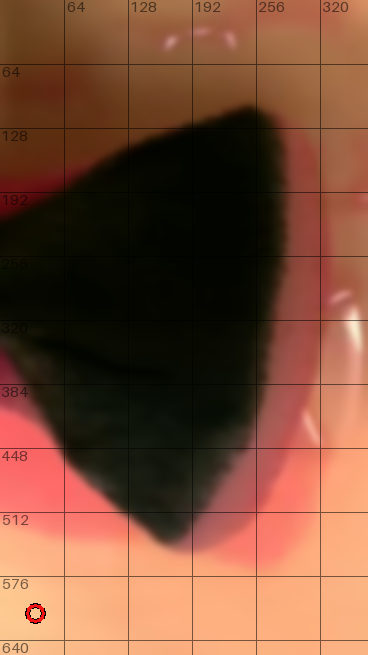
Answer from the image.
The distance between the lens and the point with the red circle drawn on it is 12.5 centimetres.
